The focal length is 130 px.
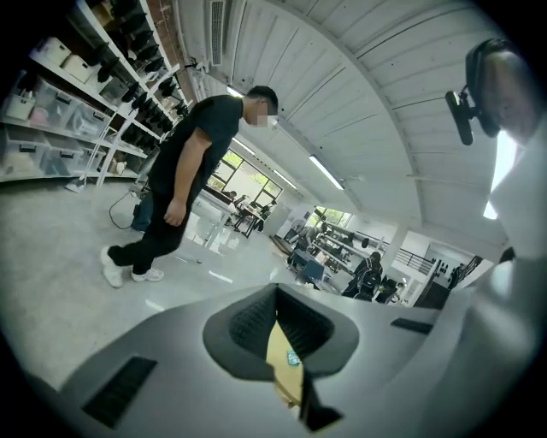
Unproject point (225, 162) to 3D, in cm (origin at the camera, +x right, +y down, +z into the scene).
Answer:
(-184.6, -215.5, 453.4)

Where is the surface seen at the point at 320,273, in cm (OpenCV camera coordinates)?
(106.5, 124.0, 271.5)

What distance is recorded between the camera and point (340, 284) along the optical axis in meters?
2.236

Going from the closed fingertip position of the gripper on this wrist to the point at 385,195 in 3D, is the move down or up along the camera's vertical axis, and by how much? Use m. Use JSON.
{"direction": "up", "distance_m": 0.590}

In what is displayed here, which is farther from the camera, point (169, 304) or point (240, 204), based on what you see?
point (240, 204)

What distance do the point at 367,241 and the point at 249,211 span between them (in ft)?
10.491

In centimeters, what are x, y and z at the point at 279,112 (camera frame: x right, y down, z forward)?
(11.8, -223.2, 223.6)

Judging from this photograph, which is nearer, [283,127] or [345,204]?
[283,127]

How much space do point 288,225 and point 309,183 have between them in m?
1.795

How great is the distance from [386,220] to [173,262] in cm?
434.2

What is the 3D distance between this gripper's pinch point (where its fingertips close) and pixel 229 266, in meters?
1.885

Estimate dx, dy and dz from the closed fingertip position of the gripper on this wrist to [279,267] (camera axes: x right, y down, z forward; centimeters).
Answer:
(15.4, 114.9, 297.0)

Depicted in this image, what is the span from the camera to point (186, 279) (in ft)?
3.379

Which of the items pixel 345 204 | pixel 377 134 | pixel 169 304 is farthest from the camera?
pixel 345 204

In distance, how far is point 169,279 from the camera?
88.2cm

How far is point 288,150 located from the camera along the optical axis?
3394mm

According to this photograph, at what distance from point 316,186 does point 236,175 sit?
2.989 m

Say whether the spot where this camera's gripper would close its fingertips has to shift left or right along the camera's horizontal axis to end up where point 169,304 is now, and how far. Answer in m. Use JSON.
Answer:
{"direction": "left", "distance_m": 0.774}

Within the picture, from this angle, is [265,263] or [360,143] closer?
[360,143]

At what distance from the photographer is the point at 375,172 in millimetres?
2040

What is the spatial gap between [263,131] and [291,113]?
1.341 m

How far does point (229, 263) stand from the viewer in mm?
1818

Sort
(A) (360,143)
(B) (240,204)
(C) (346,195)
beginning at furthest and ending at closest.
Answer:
(B) (240,204), (C) (346,195), (A) (360,143)

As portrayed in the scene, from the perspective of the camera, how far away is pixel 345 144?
1983mm

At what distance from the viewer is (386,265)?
2.242 m

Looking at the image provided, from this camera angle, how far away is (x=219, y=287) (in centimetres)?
124.6

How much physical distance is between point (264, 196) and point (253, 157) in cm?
154.9
